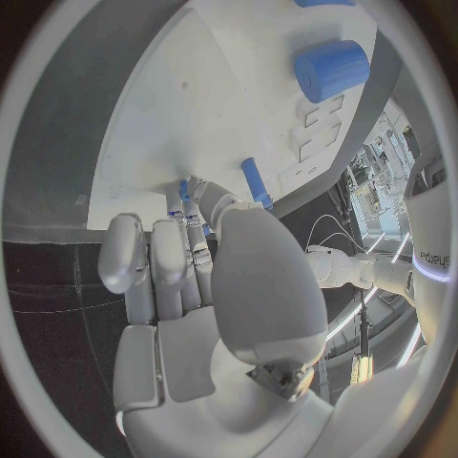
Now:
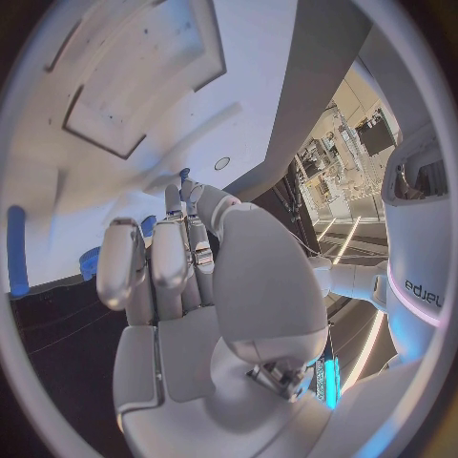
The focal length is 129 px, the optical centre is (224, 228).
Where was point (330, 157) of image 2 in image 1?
[380, 164]
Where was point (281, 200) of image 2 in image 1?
[334, 204]
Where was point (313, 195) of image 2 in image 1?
[363, 205]
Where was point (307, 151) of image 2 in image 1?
[357, 156]
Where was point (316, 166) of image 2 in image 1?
[366, 173]
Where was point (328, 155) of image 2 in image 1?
[378, 161]
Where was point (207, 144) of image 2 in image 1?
[311, 160]
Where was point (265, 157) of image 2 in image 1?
[329, 167]
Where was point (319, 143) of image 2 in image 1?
[368, 148]
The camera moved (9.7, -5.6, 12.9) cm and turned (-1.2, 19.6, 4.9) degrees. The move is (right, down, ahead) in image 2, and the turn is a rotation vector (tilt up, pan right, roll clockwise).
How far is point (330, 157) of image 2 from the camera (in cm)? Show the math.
In image 1: (380, 164)
Lens distortion: too large to triangulate
Depth ≈ 236.6 cm
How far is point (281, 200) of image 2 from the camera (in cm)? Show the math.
In image 1: (334, 204)
Lens distortion: too large to triangulate
Depth ≈ 65.5 cm
